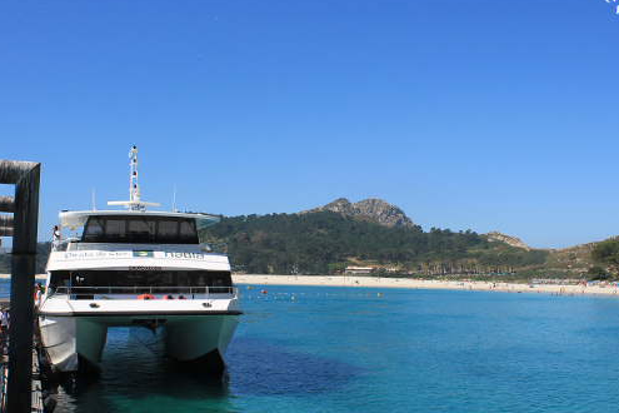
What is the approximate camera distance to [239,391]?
2042 cm

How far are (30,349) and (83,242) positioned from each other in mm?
9799

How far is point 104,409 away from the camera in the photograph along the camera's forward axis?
17.1 m

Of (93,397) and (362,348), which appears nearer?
(93,397)

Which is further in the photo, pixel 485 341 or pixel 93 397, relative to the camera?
pixel 485 341

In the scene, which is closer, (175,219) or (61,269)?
(61,269)

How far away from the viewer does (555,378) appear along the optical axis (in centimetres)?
2466

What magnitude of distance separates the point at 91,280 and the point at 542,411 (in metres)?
14.3

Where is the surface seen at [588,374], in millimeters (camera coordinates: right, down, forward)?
(11818, 7130, 25873)

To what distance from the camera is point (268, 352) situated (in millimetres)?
30704

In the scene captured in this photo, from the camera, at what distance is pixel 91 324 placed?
1714cm

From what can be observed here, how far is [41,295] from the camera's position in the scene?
73.0 ft

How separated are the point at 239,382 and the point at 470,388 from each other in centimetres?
830

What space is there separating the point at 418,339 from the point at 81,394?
24.4m

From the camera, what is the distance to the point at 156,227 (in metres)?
21.2

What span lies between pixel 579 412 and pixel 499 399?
8.15 ft

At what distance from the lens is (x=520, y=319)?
57308 mm

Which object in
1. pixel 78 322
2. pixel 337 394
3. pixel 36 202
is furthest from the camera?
pixel 337 394

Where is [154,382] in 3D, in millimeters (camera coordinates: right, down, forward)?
(-5239, 5943, 20966)

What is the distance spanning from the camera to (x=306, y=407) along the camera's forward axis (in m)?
18.3

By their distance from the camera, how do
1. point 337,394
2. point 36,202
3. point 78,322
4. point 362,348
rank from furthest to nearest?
point 362,348
point 337,394
point 78,322
point 36,202

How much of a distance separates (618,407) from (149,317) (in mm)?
14857

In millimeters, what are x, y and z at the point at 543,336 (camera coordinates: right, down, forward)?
(16057, 8891, 41969)
